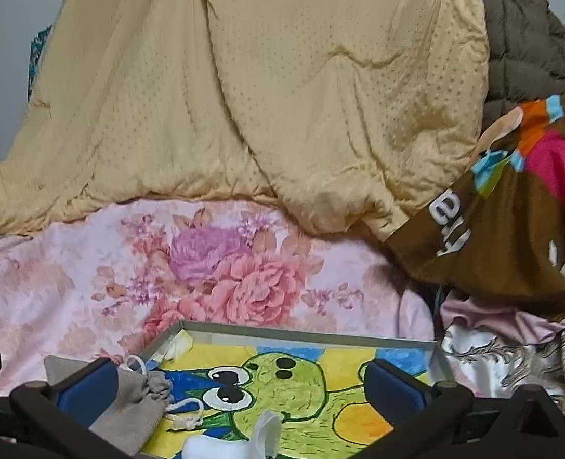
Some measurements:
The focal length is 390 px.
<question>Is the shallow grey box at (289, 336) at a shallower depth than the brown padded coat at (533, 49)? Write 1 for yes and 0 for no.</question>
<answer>1</answer>
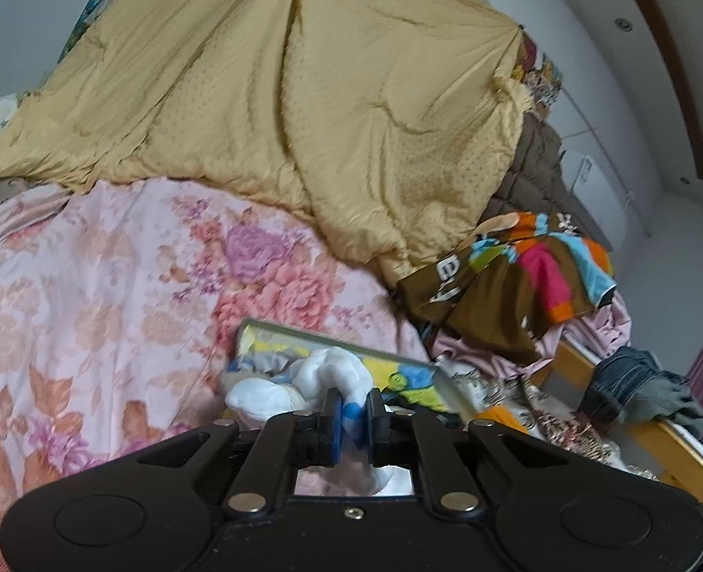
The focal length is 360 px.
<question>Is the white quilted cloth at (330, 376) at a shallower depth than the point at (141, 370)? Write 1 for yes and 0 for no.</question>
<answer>1</answer>
